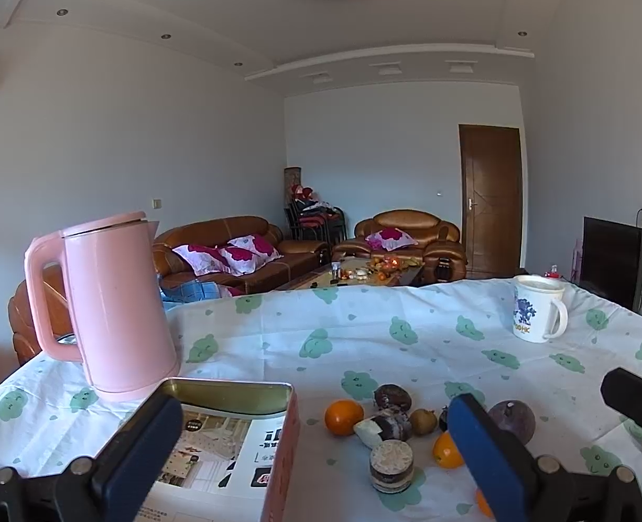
[request] How far does point (194, 207) lie from the point of view of this shot?
[reply] 125.2 inches
[request] closer one? point (495, 139) / the open pink tin located at (218, 471)
[reply] the open pink tin located at (218, 471)
[request] Give me the range from the camera to the purple fruit located at (512, 421).
[reply] 8.4 inches
[request] Compute the depth of point (127, 286) in camera coordinates.
[reply] 13.1 inches
[request] closest to cam between point (537, 82) and point (437, 397)?
[reply] point (437, 397)
[request] the depth at point (464, 155)?
[reply] 156.1 inches
[request] How much distance separates the camera from point (364, 415)?
[reply] 11.1 inches
